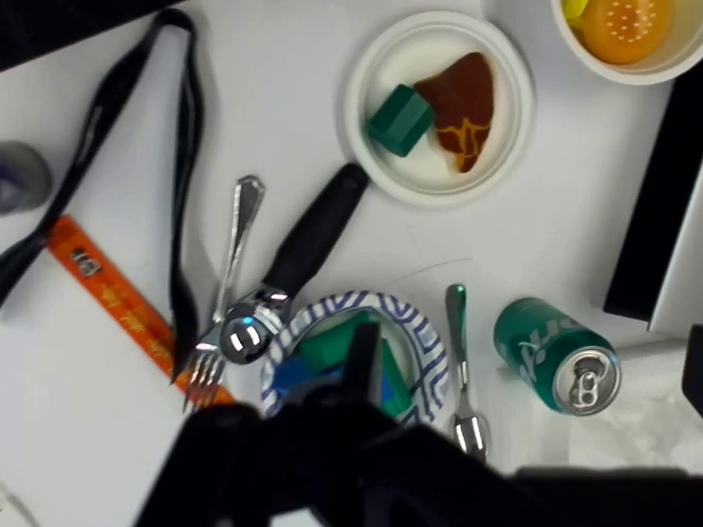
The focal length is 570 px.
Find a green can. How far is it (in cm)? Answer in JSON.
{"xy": [556, 356], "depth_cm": 40.2}
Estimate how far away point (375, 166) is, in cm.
43.5
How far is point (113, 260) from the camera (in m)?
0.423
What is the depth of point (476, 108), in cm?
44.6
